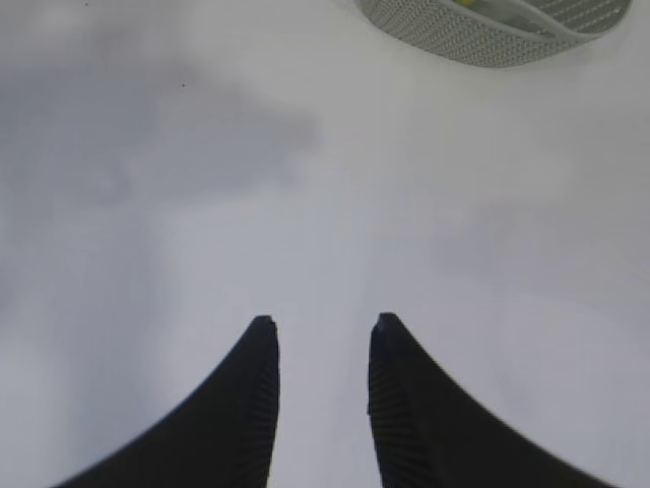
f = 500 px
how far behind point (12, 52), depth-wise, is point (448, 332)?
2.0 inches
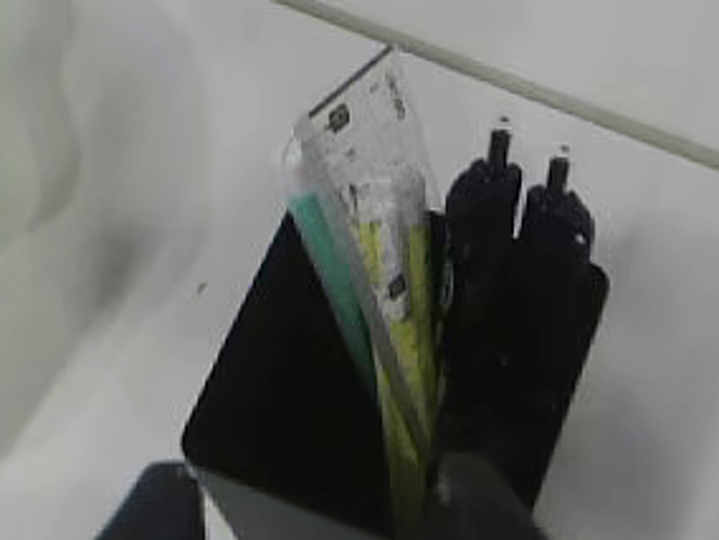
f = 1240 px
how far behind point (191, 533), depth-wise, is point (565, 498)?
10.3 inches
